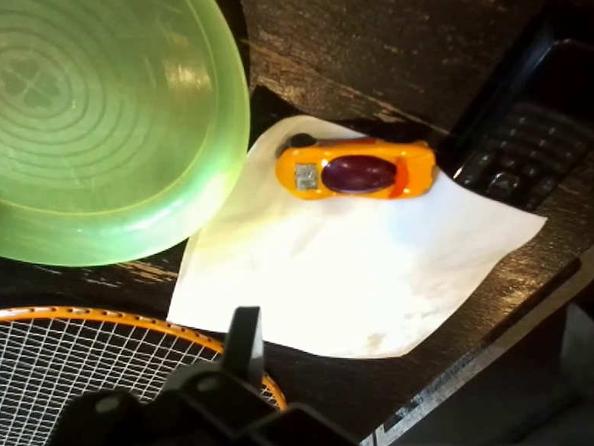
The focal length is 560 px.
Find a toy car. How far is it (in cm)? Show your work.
Location: (357, 169)
Opposite edges: (276, 166), (435, 166)
Apparent span = 435 - 276 = 159 px
True span ≈ 7.4 cm
Depth = focal length · true span / apparent span = 560 · 7.4 / 159 = 26.1 cm
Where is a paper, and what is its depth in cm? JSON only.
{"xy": [343, 286], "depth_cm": 32.6}
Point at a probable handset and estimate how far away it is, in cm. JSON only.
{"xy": [545, 120], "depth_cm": 24.2}
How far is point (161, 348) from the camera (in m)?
0.376
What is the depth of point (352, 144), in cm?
25.9
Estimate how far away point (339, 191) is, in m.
0.270
